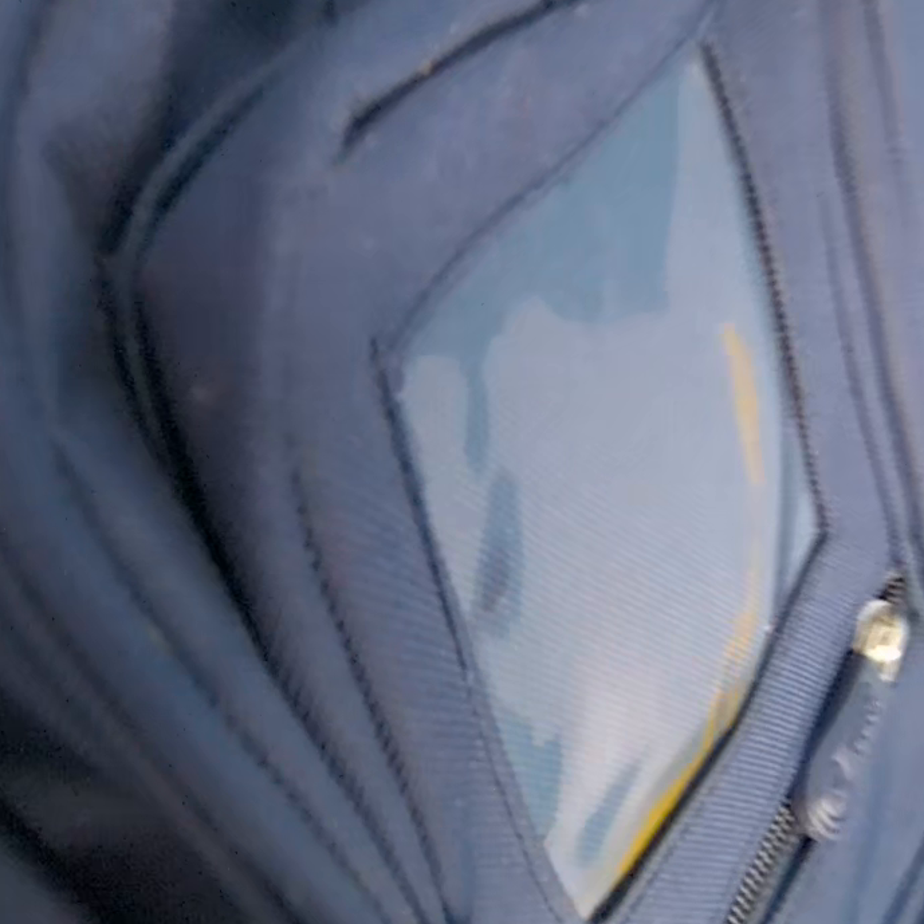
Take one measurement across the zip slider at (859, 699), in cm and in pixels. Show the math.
True span ≈ 4.6 cm
Edge pixels: (812, 839), (899, 580)
Span in the image = sqrt((899 - 812)^2 + (839 - 580)^2) = 273 px
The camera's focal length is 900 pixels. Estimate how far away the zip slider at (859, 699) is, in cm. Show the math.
Distance = focal length * true span / span in the image = 900 * 4.6 / 273 = 15.2 cm
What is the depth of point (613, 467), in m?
0.117
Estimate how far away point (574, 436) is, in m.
0.112
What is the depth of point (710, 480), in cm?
13.0
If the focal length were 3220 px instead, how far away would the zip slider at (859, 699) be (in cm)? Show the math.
Distance = focal length * true span / span in the image = 3220 * 4.6 / 273 = 54.3 cm
